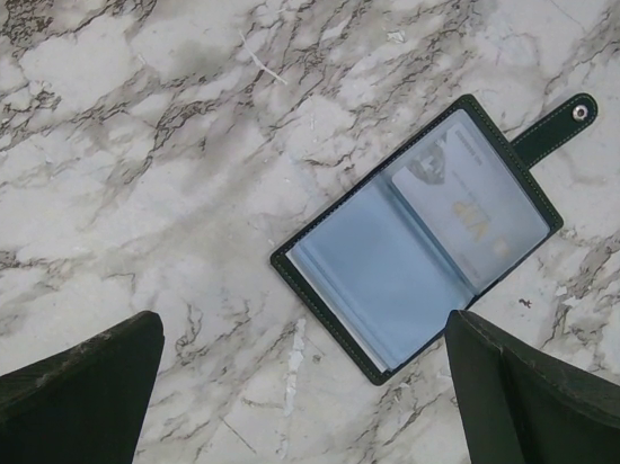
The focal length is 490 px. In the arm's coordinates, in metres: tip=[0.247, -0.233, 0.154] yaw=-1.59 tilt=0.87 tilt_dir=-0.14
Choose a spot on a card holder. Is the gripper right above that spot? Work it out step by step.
Card holder: at (407, 249)
Spot straight below the gripper: (282, 290)
Gap right in the picture ≈ 0.073 m
Gap up in the picture ≈ 0.024 m
Picture right, in the arm's axes = (cos(yaw), sin(yaw)) = (cos(-1.59), sin(-1.59)) = (-0.019, -1.000)
Picture up, in the arm's axes = (-sin(yaw), cos(yaw)) = (1.000, -0.019)
Move = gap right × picture right + gap up × picture up = 0.073 × (-0.019, -1.000) + 0.024 × (1.000, -0.019) = (0.023, -0.073) m
Target = tip + move = (0.247, -0.233) + (0.023, -0.073) = (0.270, -0.306) m
Length of the move = √(0.023² + (-0.073)²) = 0.077 m
Lined up (within 0.02 m)? 0.077 ≥ 0.02, so no
